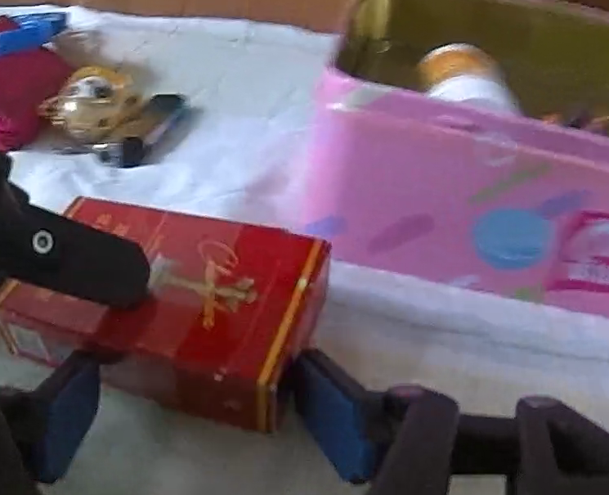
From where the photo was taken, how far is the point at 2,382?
14.8 cm

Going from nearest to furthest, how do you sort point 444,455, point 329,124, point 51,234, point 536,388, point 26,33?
point 444,455 → point 51,234 → point 536,388 → point 329,124 → point 26,33

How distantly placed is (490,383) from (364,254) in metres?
0.071

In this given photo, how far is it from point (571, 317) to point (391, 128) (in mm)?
99

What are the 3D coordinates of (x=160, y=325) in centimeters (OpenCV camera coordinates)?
(-3.3, 1.8, 13.7)

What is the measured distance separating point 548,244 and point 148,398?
0.147 meters

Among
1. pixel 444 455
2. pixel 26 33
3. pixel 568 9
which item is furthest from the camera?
pixel 568 9

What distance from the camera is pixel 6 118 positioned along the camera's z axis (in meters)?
0.268

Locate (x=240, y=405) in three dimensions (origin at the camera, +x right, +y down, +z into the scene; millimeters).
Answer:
(-14, 36, 136)

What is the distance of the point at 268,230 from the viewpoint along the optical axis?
6.31 inches

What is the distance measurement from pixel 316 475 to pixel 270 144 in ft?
0.637

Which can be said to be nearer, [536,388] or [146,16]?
[536,388]

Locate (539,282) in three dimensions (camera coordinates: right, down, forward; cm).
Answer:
(8.9, 1.4, 21.7)

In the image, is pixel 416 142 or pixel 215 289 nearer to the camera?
pixel 215 289

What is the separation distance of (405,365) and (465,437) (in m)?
0.093

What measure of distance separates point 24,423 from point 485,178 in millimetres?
164

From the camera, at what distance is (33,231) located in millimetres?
112

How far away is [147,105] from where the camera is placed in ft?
1.044

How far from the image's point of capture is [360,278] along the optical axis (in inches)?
8.63

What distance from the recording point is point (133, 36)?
0.433 m

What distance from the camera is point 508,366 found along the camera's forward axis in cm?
18.7

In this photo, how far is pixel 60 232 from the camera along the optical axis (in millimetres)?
119

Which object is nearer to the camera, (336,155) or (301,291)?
(301,291)
